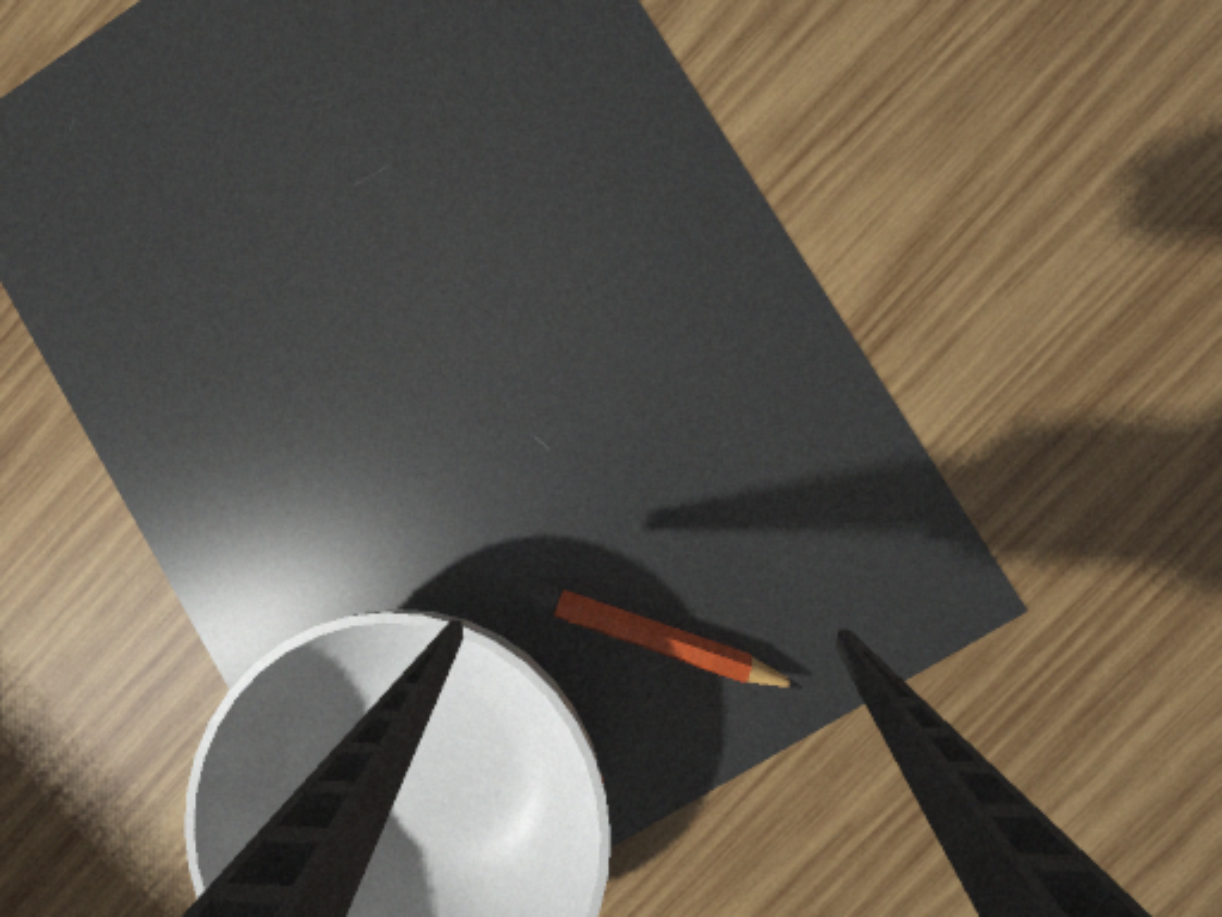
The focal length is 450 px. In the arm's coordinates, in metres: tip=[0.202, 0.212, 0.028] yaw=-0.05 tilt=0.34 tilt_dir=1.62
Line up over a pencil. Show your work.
Pencil: at (655, 636)
Where the gripper would land: (644, 584)
Gap right in the picture: about 0.004 m
Gap up in the picture: about -0.016 m
Picture right, in the arm's axes = (cos(yaw), sin(yaw)) = (cos(-0.05), sin(-0.05)) = (0.999, -0.050)
Picture up, in the arm's axes = (-sin(yaw), cos(yaw)) = (0.050, 0.999)
Move = gap right * picture right + gap up * picture up = 0.004 * (0.999, -0.050) + (-0.016) * (0.050, 0.999) = (0.003, -0.016) m
Target = tip + move = (0.202, 0.212) + (0.003, -0.016) = (0.205, 0.196) m
Distance to move = sqrt(0.003^2 + (-0.016)^2) = 0.016 m
Lined up to begin with (within 0.02 m)? 0.016 < 0.02, so yes
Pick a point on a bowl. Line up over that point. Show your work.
Bowl: at (461, 794)
Where the gripper would land: (644, 584)
Gap right in the picture: about -0.066 m
Gap up in the picture: about -0.079 m
Picture right, in the arm's axes = (cos(yaw), sin(yaw)) = (cos(-0.05), sin(-0.05)) = (0.999, -0.050)
Picture up, in the arm's axes = (-sin(yaw), cos(yaw)) = (0.050, 0.999)
Move = gap right * picture right + gap up * picture up = -0.066 * (0.999, -0.050) + (-0.079) * (0.050, 0.999) = (-0.070, -0.076) m
Target = tip + move = (0.202, 0.212) + (-0.070, -0.076) = (0.132, 0.136) m
Distance to move = sqrt((-0.070)^2 + (-0.076)^2) = 0.103 m
Lined up to begin with (within 0.02 m)? 0.103 >= 0.02, so no
